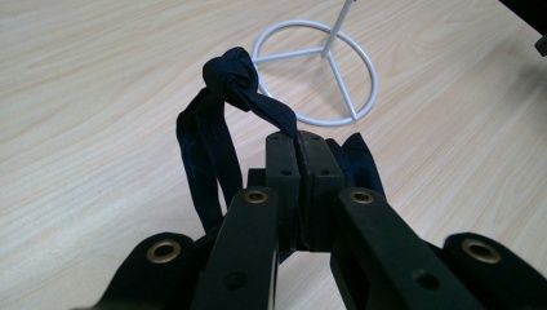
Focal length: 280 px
Input: Using depth, how far is the surface at (146, 58) from the surface at (392, 58)?
Output: ~0.269 metres
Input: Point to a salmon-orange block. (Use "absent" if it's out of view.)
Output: absent
Input: Checking: how far is the dark navy fabric strap near (231, 79) from my camera right now? (Use "absent" if it's out of view.)
Output: ~0.102 metres
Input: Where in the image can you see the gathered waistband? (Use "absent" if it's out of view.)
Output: absent
